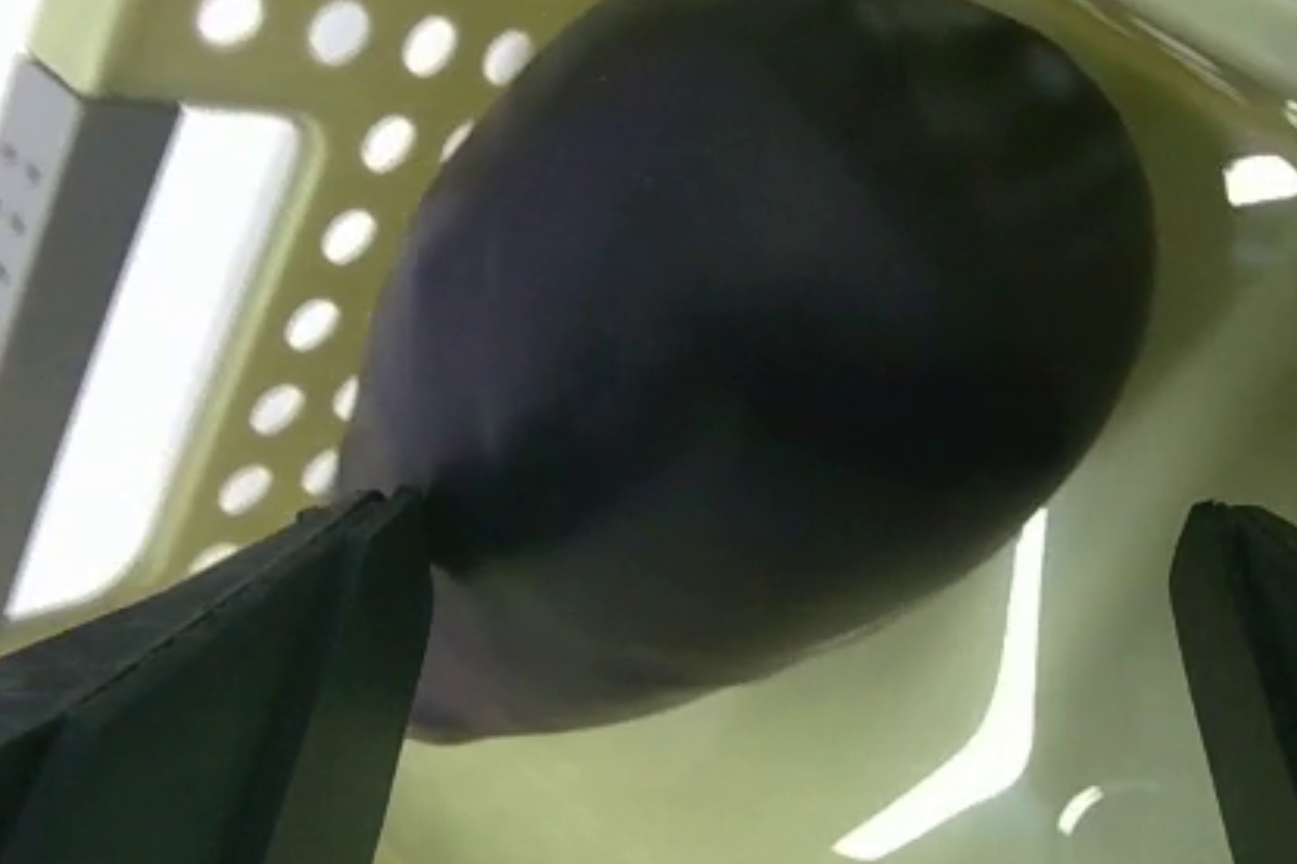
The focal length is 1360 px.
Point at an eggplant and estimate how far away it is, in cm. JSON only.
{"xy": [762, 307], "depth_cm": 12.5}
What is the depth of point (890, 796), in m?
0.206
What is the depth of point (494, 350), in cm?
13.4
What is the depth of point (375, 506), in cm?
13.5
